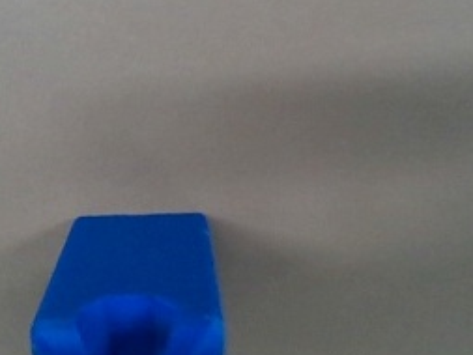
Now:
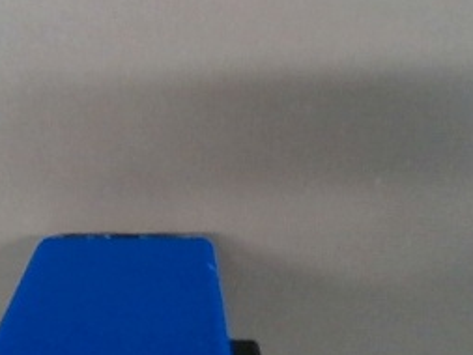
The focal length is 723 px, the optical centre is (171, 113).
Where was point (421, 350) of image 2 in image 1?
[399, 294]
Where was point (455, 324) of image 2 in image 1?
[427, 271]
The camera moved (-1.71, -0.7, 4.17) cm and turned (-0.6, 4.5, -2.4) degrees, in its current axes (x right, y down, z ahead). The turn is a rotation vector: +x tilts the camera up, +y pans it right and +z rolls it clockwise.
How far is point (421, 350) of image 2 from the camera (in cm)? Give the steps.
Same point in image 1: (399, 294)
Lens distortion: small
With the camera's turn undone = (399, 294) rotated by (0.6, -4.5, 2.4) degrees = (330, 290)
Parallax in x = 330 - 421 = -91 px
Pixels from centre = 330 - 171 = 159 px
Depth = (focal length * move right - pixels from centre * move ahead) / parallax = (723 * (-1.71) - 159 * 4.17) / (-91) = (-1236.33 - 663.03) / (-91) = -1899.36 / (-91) = 20.9 cm
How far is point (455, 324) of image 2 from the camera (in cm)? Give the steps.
Same point in image 1: (427, 271)
Lens distortion: small
With the camera's turn undone = (427, 271) rotated by (0.6, -4.5, 2.4) degrees = (358, 269)
Parallax in x = 358 - 455 = -97 px
Pixels from centre = 358 - 171 = 187 px
Depth = (focal length * move right - pixels from centre * move ahead) / parallax = (723 * (-1.71) - 187 * 4.17) / (-97) = (-1236.33 - 779.79) / (-97) = -2016.12 / (-97) = 20.8 cm
